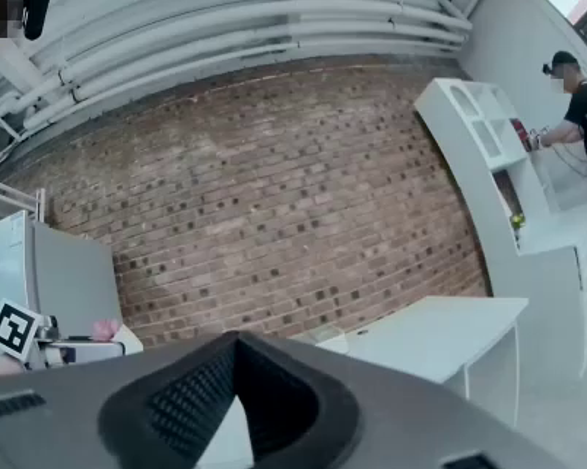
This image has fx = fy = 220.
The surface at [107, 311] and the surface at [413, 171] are 1866 millimetres apart.
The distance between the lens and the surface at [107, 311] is 741 millimetres.
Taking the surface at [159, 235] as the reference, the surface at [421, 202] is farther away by 307 millimetres.
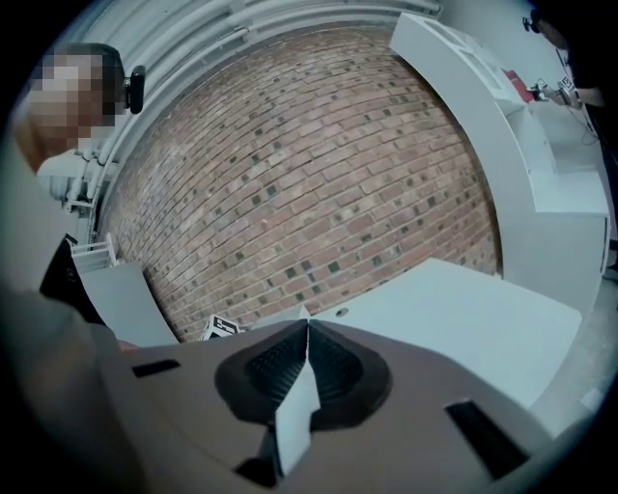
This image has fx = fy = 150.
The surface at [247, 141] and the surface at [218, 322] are 726 millimetres apart.
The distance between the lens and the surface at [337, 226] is 582 millimetres.
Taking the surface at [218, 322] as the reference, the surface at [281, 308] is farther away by 419 millimetres.
